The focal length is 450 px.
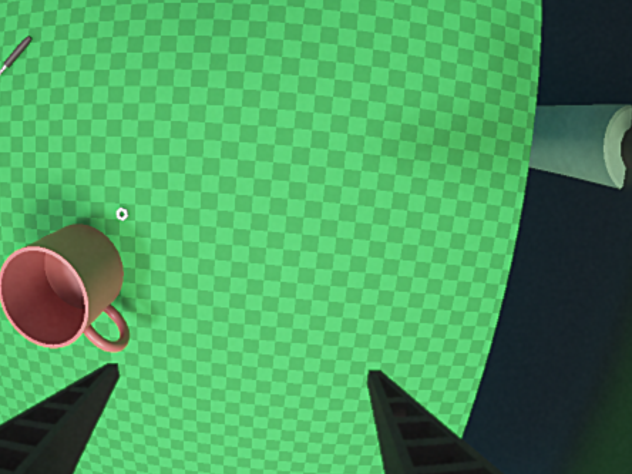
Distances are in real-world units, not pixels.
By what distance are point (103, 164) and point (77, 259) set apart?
99 millimetres

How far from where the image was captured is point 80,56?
349mm

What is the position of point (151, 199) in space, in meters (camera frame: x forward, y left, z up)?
(0.385, 0.146, 0.034)

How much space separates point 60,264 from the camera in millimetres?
389

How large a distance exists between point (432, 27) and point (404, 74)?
0.051m

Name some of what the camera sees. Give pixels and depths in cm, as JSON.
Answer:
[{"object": "plug", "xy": [16, 54], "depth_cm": 33.5}, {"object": "mug", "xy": [57, 293], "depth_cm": 39.6}]

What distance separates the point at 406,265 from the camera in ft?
1.350

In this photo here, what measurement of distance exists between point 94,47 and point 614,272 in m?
0.539

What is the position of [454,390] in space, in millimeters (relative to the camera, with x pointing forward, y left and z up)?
(448, -150, -161)

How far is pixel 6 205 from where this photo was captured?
0.376 meters

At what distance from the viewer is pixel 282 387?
17.16 inches

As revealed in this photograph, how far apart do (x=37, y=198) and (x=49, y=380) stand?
20.7cm

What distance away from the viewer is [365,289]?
415 millimetres

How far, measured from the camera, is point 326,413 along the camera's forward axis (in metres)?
0.446

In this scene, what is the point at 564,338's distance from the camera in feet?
1.513
